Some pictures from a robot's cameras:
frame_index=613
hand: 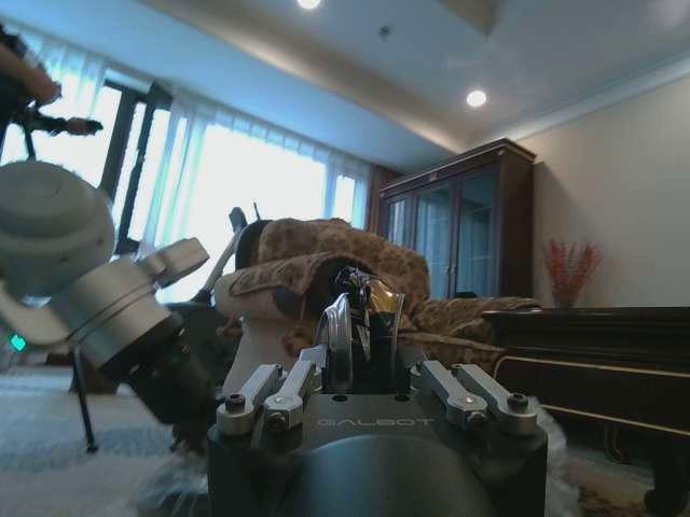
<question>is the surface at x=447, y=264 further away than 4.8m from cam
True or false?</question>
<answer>False</answer>
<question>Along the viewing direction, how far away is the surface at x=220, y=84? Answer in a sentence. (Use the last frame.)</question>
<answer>From where the picture was taken, the surface at x=220, y=84 is about 3.47m away.</answer>
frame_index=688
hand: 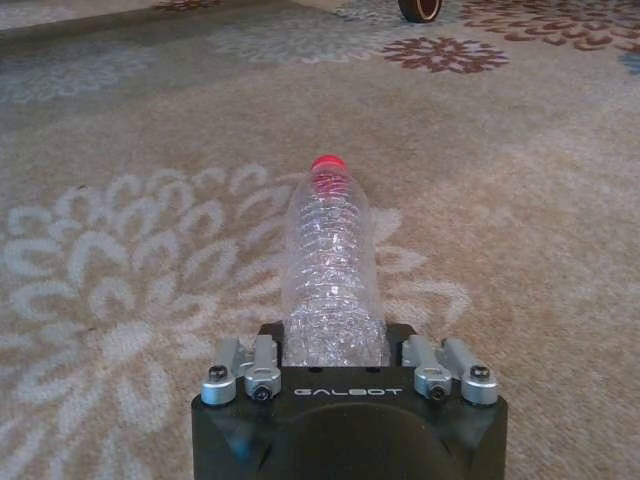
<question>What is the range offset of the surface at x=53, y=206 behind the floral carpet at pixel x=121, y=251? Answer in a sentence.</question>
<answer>The additional distance from the camera to the surface at x=53, y=206, beyond the floral carpet at pixel x=121, y=251, is 0.05m.</answer>
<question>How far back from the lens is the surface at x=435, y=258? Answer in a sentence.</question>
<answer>Relative to the camera, the surface at x=435, y=258 sits at a depth of 0.30m.</answer>
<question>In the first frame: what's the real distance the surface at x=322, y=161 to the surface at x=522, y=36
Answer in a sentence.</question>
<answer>Measured in 3D, the distance from the surface at x=322, y=161 to the surface at x=522, y=36 is 2.16m.</answer>
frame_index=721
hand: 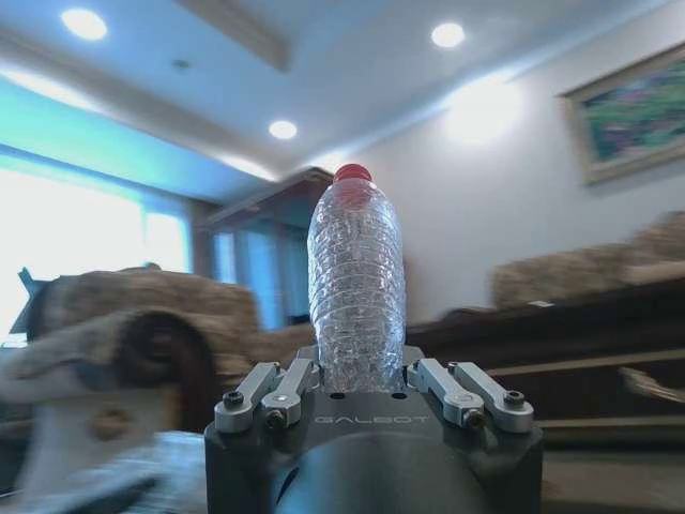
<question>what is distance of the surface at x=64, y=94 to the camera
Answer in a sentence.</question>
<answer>The distance between the lens and the surface at x=64, y=94 is 2.72m.</answer>
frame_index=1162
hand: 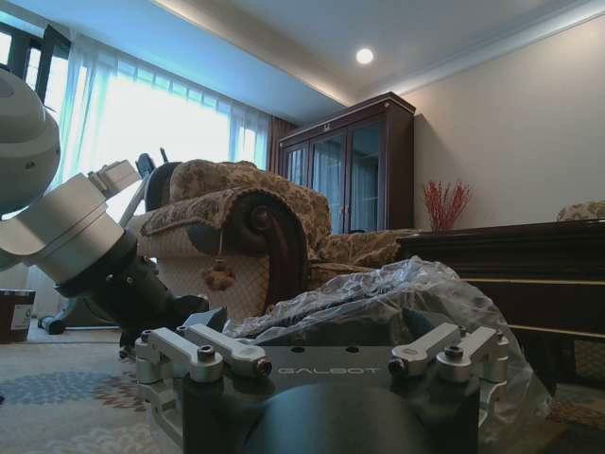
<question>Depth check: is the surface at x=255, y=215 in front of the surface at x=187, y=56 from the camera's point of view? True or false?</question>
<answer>True</answer>
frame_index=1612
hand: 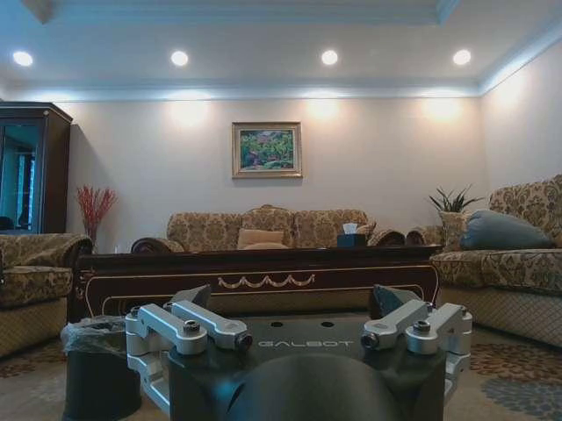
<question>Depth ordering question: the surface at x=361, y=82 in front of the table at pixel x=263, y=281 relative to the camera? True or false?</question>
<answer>False</answer>
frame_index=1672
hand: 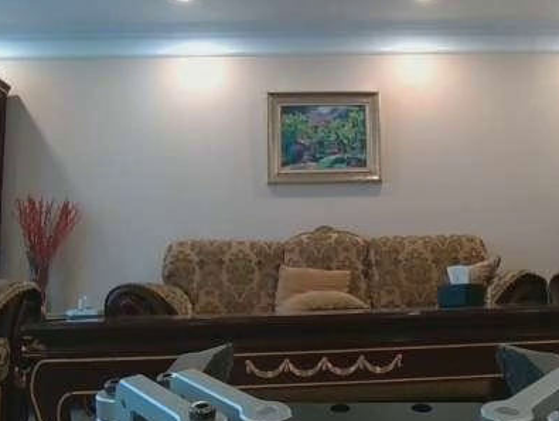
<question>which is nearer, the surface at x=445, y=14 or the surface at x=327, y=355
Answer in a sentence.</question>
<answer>Depth-wise, of the surface at x=445, y=14 and the surface at x=327, y=355, the nearer is the surface at x=327, y=355.</answer>
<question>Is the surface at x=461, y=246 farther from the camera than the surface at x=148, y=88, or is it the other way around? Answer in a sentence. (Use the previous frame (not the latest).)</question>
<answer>Of the surface at x=461, y=246 and the surface at x=148, y=88, the camera is farther from the surface at x=148, y=88.</answer>
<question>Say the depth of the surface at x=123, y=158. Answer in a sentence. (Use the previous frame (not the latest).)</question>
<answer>Seen from the camera, the surface at x=123, y=158 lies at a depth of 3.88m.</answer>
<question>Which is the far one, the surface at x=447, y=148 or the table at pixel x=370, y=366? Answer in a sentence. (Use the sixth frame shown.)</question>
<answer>In terms of distance to the camera, between the surface at x=447, y=148 and the table at pixel x=370, y=366 the larger belongs to the surface at x=447, y=148.</answer>
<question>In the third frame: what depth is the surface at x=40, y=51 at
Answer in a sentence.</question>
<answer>The distance from the camera to the surface at x=40, y=51 is 2.62m.</answer>
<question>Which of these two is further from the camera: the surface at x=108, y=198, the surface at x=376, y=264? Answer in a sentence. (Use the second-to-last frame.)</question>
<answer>Depth comparison of the surface at x=108, y=198 and the surface at x=376, y=264: the farther is the surface at x=108, y=198.</answer>
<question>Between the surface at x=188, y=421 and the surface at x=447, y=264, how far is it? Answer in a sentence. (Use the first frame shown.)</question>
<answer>The surface at x=447, y=264 and the surface at x=188, y=421 sit about 3.46m from each other.</answer>
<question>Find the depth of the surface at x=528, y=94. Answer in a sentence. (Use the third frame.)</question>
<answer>The distance from the camera to the surface at x=528, y=94 is 2.98m.</answer>
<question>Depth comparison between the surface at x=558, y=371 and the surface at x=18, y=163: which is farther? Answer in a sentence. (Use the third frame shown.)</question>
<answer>Depth comparison of the surface at x=558, y=371 and the surface at x=18, y=163: the farther is the surface at x=18, y=163.</answer>
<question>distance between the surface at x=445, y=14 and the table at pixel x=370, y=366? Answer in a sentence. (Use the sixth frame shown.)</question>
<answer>The distance of the surface at x=445, y=14 from the table at pixel x=370, y=366 is about 3.15m.</answer>
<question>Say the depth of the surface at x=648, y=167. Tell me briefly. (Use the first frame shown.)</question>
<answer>The surface at x=648, y=167 lies at roughly 2.80m from the camera.</answer>
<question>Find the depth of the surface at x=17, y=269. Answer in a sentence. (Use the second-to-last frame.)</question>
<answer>From where the picture was taken, the surface at x=17, y=269 is about 1.72m away.</answer>
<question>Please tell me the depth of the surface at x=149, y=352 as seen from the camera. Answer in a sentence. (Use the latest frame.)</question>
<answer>Along the camera's viewing axis, the surface at x=149, y=352 is 1.63m out.</answer>
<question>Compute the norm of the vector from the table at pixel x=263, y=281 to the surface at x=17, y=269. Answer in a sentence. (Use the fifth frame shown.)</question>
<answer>As the crow flies, the table at pixel x=263, y=281 to the surface at x=17, y=269 is 1.25m.</answer>
